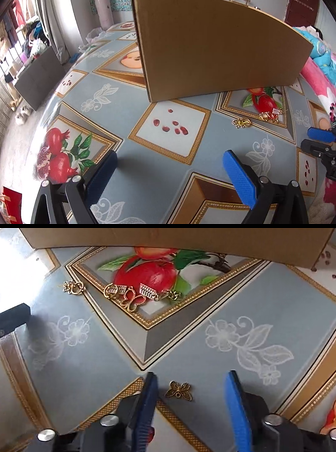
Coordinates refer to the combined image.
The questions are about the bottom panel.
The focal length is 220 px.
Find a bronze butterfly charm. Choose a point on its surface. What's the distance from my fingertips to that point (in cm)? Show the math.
Where the fingertips would meet: at (196, 386), depth ≈ 12.9 cm
Bronze butterfly charm: at (178, 390), depth ≈ 13.9 cm
Ahead = object depth - fingertip depth = 13.9 - 12.9 = 1.0 cm
Right of the fingertips ≈ -1.1 cm
Down from the fingertips ≈ 0.5 cm
Straight-line distance = sqrt(ahead^2 + right^2 + down^2) = sqrt(1.0^2 + (-1.1)^2 + 0.5^2) = 1.6 cm
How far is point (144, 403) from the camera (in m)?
0.094
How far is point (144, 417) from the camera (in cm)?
8.9
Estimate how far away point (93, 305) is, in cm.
17.1
